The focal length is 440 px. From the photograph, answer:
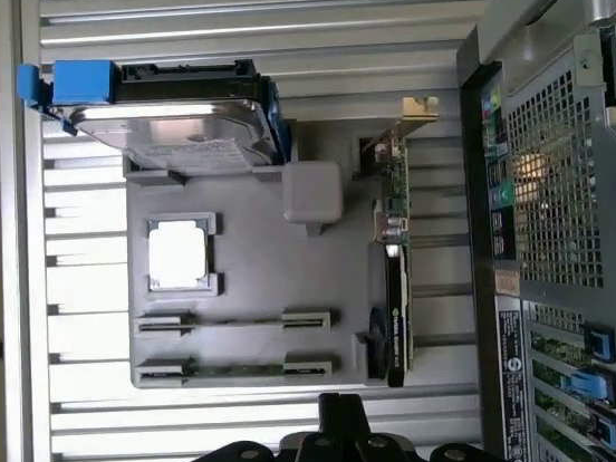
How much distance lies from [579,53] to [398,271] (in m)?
0.144

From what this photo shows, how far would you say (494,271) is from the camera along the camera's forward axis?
1.089 feet

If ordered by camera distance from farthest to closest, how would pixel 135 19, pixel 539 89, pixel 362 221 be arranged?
pixel 135 19
pixel 362 221
pixel 539 89

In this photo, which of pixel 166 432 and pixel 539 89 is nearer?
pixel 539 89

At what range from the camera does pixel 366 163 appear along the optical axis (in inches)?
12.29

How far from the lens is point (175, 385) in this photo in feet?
1.058

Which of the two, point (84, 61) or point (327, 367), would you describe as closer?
point (84, 61)

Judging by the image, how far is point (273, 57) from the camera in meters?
0.366

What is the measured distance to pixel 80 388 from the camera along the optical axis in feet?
1.149

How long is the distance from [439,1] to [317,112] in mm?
136

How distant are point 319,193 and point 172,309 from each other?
0.634ft

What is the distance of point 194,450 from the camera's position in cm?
34.6

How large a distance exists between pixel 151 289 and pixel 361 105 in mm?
222

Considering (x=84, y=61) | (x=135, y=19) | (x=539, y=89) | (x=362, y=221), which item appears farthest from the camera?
(x=135, y=19)

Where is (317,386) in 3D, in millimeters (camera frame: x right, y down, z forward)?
(8, 124, 346)

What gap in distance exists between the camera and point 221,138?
0.806 ft

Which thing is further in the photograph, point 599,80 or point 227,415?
point 227,415

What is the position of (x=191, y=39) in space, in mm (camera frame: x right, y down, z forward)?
(-97, -160, 368)

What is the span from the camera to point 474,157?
338 mm

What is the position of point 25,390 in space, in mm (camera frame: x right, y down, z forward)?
(-232, 130, 352)

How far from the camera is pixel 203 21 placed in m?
0.369

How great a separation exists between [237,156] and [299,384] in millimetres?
184

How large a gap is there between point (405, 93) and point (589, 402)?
253 mm
